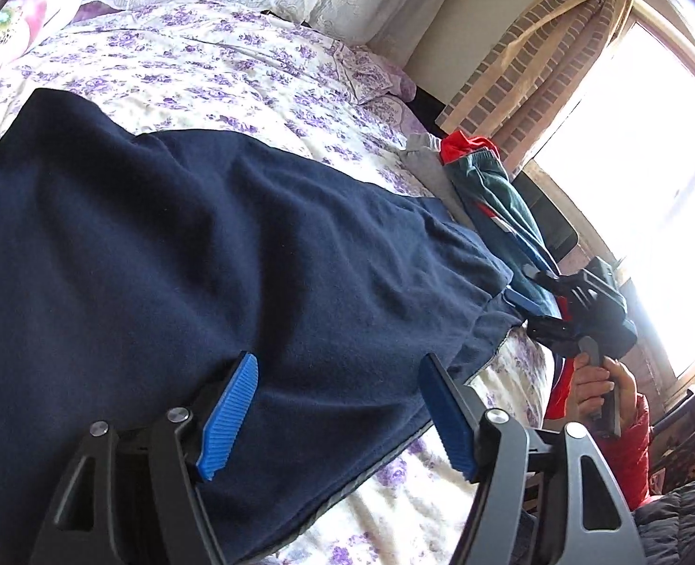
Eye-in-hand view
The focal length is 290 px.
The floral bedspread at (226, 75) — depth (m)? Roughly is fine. 0.36
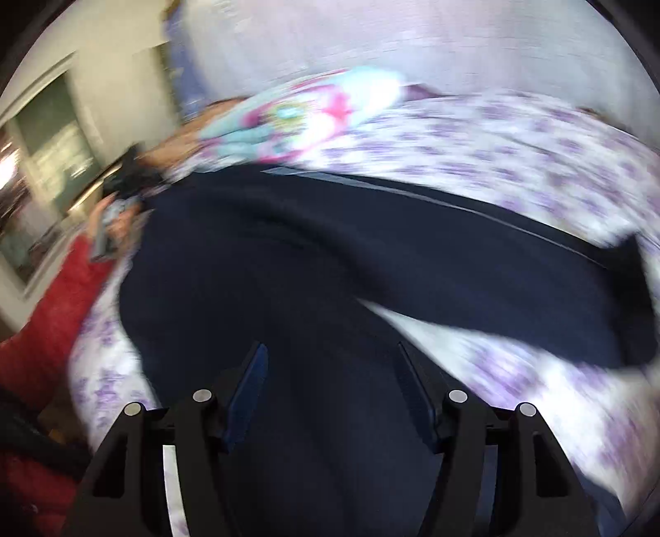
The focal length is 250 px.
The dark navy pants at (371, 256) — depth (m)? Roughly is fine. 0.24
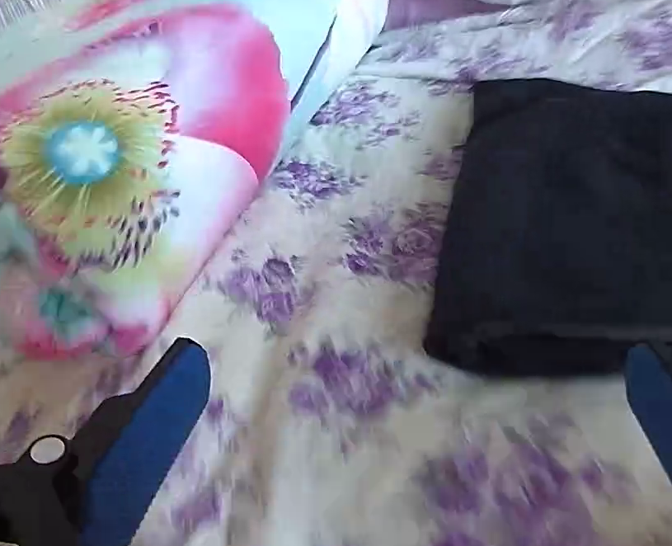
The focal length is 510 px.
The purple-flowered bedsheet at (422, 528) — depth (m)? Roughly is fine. 0.16
